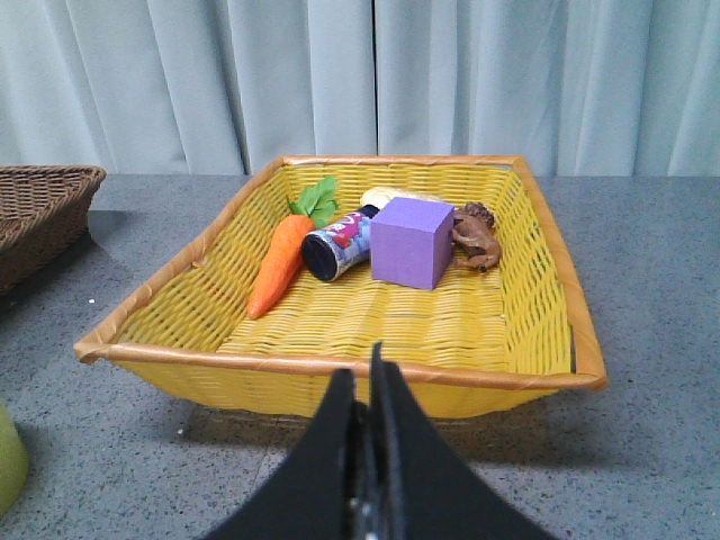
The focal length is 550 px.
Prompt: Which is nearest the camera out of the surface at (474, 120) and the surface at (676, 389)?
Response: The surface at (676, 389).

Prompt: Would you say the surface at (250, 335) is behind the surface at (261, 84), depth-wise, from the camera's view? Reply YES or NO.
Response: NO.

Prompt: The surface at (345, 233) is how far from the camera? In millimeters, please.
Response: 504 mm.

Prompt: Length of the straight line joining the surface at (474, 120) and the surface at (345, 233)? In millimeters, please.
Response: 322 mm.

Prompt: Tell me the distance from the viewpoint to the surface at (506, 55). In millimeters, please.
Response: 680 mm.

